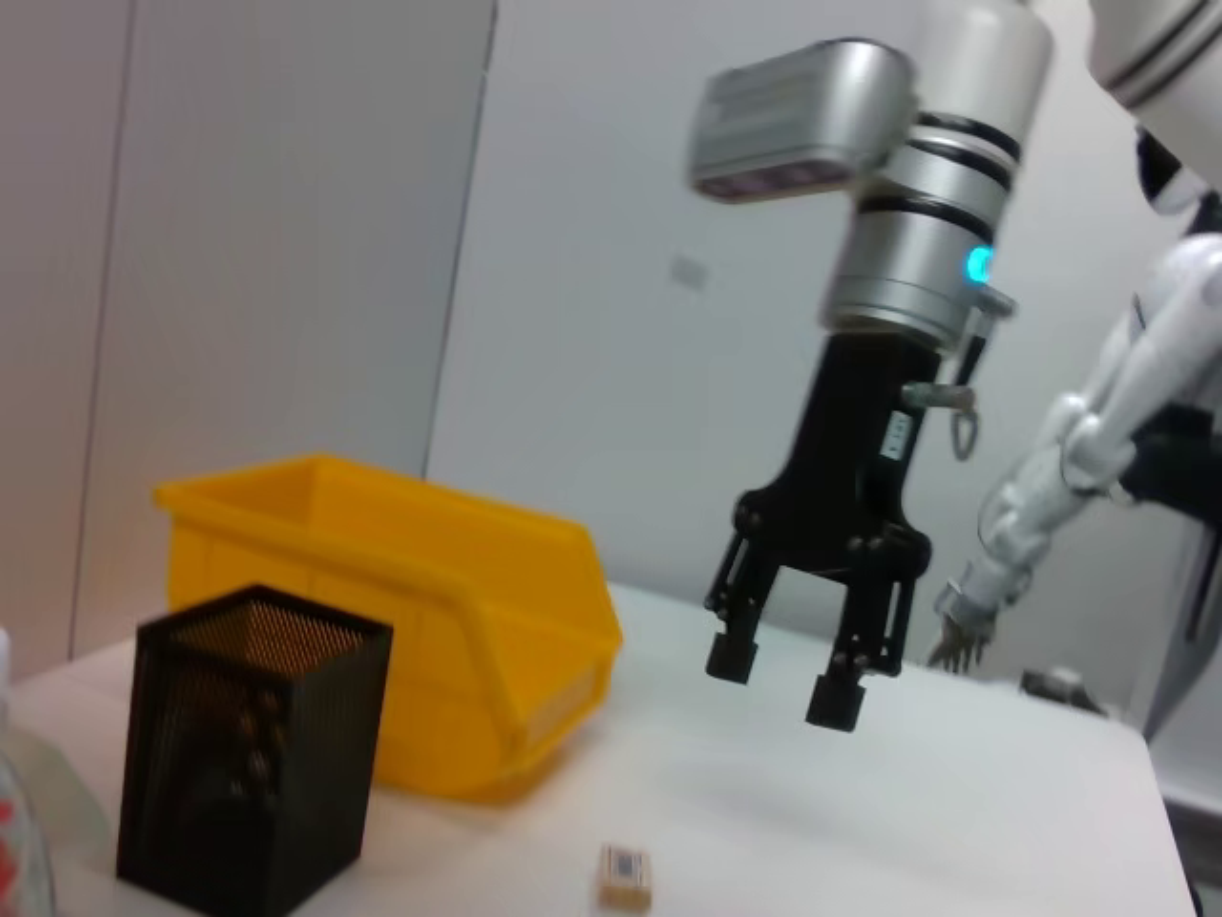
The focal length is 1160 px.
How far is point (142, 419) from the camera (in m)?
0.655
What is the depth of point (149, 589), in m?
0.697
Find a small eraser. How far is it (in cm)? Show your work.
Location: (625, 877)
Edges: (598, 876), (649, 881)
Apparent size = √((649 − 598)² + (881 − 876)²) = 51 px
Actual size ≈ 2.2 cm
Distance from the camera = focal length × actual size ÷ apparent size = 1160 × 2.2 ÷ 51 = 50.0 cm
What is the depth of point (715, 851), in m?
0.567
